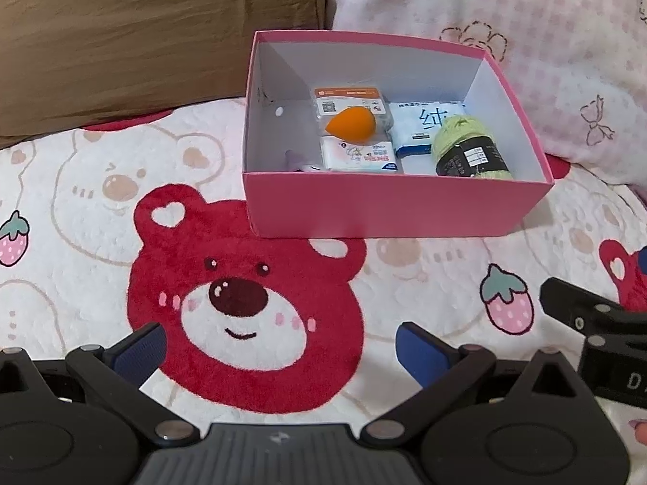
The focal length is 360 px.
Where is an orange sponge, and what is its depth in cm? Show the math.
Pixel: (351, 122)
Edges: (335, 115), (374, 134)
Size in the image = sqrt((374 - 335)^2 + (134 - 115)^2) = 43 px
Real size: about 4.6 cm
Depth = focal length * real size / size in the image = 360 * 4.6 / 43 = 38.5 cm
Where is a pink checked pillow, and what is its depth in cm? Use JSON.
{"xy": [514, 27], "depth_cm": 31.0}
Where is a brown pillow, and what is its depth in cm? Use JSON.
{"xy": [129, 37], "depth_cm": 36.1}
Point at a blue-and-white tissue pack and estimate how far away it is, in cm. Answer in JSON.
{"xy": [420, 126], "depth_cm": 38.3}
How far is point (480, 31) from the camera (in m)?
0.33
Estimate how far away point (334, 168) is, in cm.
35.9
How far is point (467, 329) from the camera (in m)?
0.30
